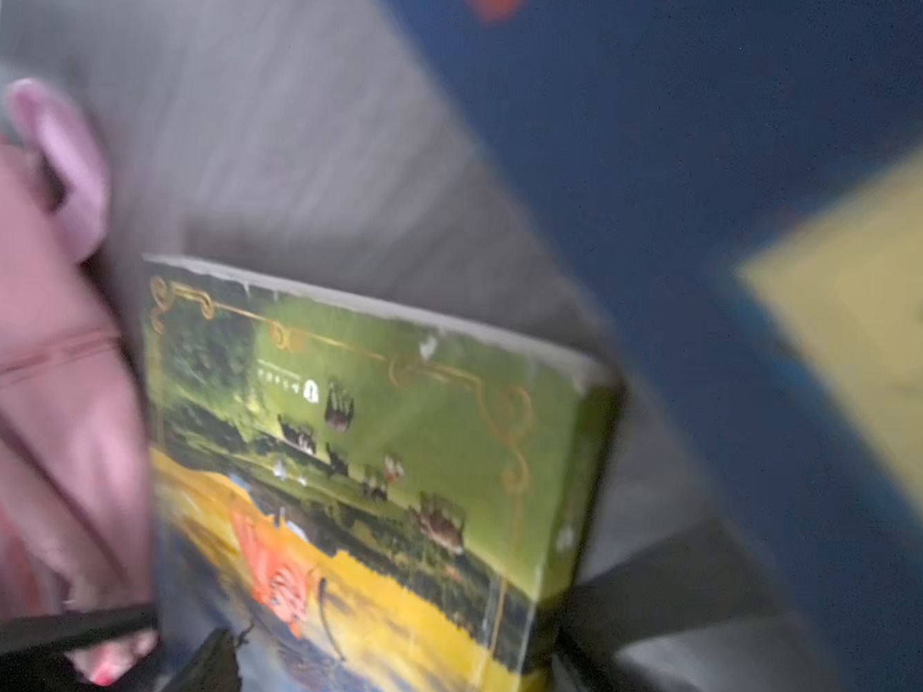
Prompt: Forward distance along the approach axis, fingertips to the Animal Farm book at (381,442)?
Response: Looks like 0.9in.

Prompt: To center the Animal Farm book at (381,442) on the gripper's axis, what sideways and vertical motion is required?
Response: It's 0.1in to the left and 1.3in up in the gripper's frame.

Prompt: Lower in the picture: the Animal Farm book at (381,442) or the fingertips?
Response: The fingertips are lower in the picture.

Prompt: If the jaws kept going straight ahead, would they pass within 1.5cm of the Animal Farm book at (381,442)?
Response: nope

